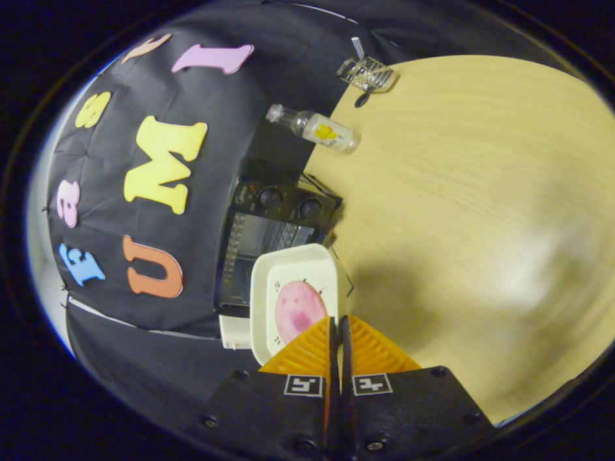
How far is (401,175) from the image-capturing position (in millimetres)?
263

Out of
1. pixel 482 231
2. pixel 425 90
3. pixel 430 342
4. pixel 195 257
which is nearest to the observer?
pixel 482 231

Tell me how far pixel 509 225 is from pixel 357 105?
0.43 metres

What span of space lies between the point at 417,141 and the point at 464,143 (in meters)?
0.08

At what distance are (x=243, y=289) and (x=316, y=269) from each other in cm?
31.2

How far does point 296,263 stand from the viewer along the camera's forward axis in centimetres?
21.0

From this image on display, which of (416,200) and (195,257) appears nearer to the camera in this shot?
(416,200)

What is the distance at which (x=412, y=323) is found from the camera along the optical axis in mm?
200

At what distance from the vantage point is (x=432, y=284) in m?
0.19

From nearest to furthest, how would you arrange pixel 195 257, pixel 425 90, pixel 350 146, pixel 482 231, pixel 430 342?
pixel 482 231
pixel 430 342
pixel 425 90
pixel 350 146
pixel 195 257

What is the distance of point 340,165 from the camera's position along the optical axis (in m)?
0.41

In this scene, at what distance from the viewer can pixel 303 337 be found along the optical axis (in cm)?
11.1

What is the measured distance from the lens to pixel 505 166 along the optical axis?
0.415 ft

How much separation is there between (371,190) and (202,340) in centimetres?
108.1

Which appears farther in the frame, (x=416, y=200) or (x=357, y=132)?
(x=357, y=132)

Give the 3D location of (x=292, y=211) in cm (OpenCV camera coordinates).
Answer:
(-2.5, -3.6, 34.5)

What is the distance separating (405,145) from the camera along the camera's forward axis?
261 millimetres

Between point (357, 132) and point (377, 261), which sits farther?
point (357, 132)

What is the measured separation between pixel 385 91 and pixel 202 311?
1.15 meters

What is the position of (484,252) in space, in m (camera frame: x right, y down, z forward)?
(0.167, 0.022, 0.143)

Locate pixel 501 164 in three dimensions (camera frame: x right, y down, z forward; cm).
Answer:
(19.3, -8.1, 13.0)

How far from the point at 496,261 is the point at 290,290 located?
0.21 metres

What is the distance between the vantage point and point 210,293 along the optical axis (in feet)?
2.70
